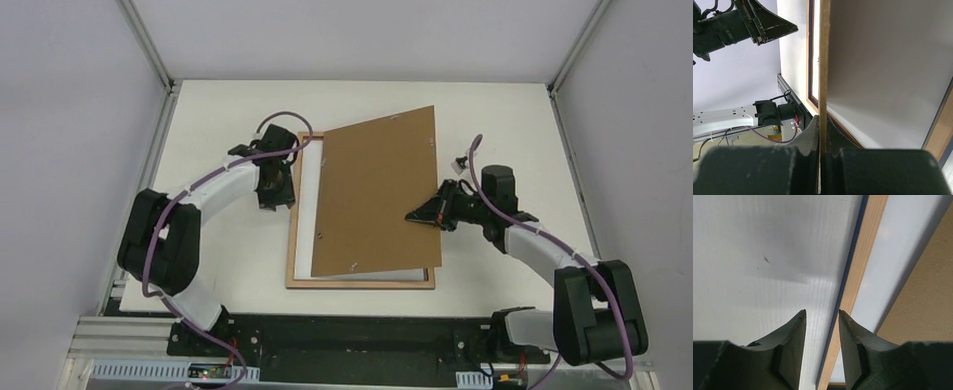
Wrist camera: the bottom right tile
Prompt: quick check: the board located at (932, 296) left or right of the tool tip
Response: Right

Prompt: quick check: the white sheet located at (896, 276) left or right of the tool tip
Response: Right

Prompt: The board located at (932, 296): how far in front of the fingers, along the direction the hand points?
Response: About 29 mm

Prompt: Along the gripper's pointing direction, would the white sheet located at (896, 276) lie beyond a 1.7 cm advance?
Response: Yes

